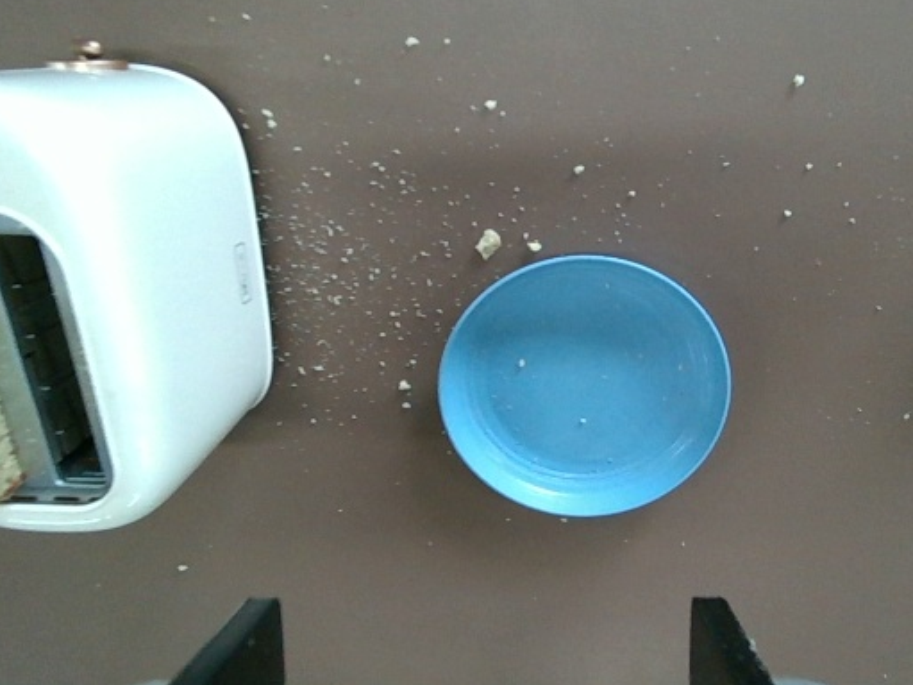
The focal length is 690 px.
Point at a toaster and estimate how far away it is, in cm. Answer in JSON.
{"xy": [108, 245], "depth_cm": 30.0}
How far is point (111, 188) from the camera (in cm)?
30.0
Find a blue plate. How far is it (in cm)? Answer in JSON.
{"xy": [585, 371], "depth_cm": 48.1}
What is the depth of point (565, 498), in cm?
51.0
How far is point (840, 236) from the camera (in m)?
0.445
